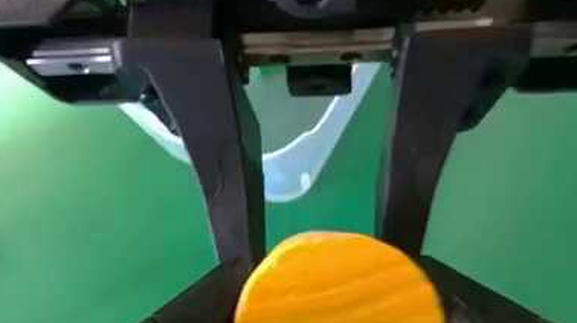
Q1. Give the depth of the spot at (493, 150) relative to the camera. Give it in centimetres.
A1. 32.7cm.

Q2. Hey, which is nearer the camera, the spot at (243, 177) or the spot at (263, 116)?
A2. The spot at (243, 177).

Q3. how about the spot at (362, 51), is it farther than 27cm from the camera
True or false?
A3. False.

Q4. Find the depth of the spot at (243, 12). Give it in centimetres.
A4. 12.9cm.

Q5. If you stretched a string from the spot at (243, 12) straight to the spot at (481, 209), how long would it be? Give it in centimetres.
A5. 23.5cm.

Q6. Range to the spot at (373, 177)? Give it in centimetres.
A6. 33.0cm.

